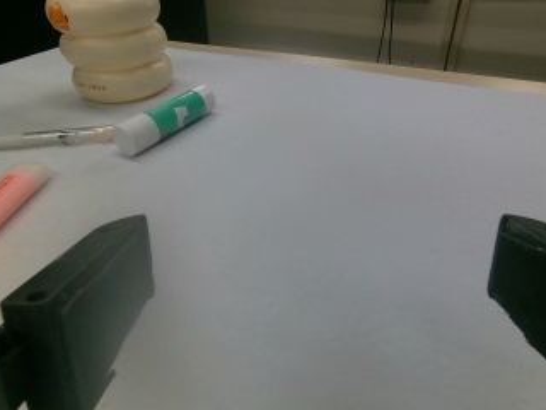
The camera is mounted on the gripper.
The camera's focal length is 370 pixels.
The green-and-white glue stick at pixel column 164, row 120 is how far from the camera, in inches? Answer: It's about 11.8 inches away.
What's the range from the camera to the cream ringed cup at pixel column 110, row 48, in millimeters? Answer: The cream ringed cup at pixel column 110, row 48 sits about 344 millimeters away.
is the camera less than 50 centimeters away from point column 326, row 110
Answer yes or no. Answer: Yes.
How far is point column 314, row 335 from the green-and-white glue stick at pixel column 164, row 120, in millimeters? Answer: That's roughly 216 millimeters.
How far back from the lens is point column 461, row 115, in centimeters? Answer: I'd estimate 31.2 centimeters.
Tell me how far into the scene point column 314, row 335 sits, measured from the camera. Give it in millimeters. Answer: Somewhere near 157 millimeters.
